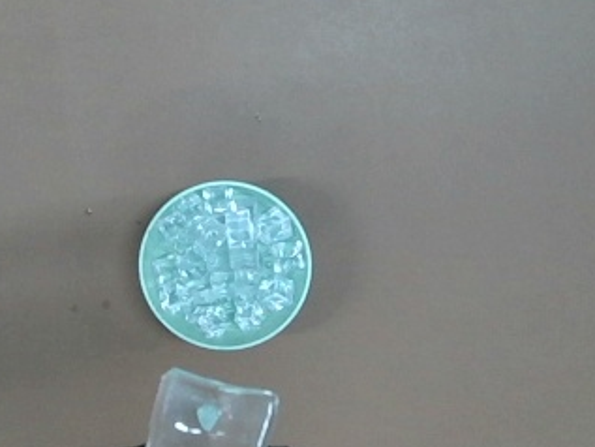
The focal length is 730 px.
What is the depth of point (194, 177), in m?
0.607
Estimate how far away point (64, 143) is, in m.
0.604
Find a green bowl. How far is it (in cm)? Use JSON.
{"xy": [181, 258], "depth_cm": 57.8}
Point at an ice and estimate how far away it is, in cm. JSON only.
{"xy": [211, 427], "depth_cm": 16.6}
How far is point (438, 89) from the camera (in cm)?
59.3
